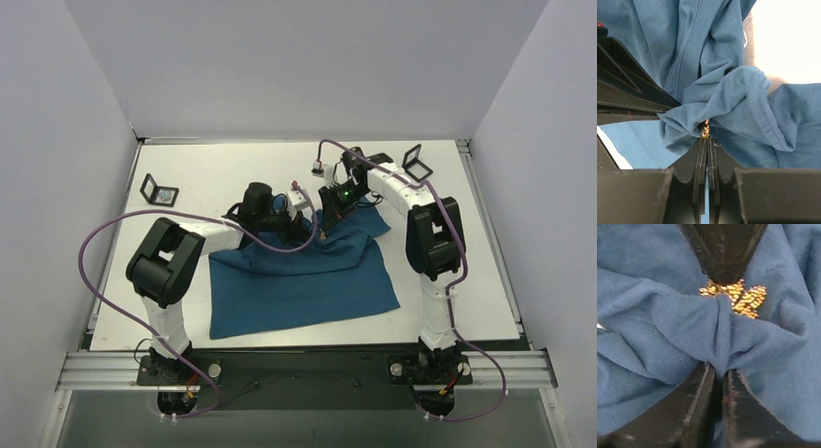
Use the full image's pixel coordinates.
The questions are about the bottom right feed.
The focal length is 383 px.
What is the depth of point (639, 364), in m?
0.15
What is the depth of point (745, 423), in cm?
8.6
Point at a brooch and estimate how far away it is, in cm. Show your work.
Position in the image: (736, 297)
Edge pixels: (707, 286), (762, 304)
Size in the image = √((762 - 707)² + (304 - 286)²) = 58 px
Physical size ≈ 2.3 cm
Depth = focal length · physical size / size in the image = 383 · 2.3 / 58 = 15.2 cm
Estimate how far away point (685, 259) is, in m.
0.18
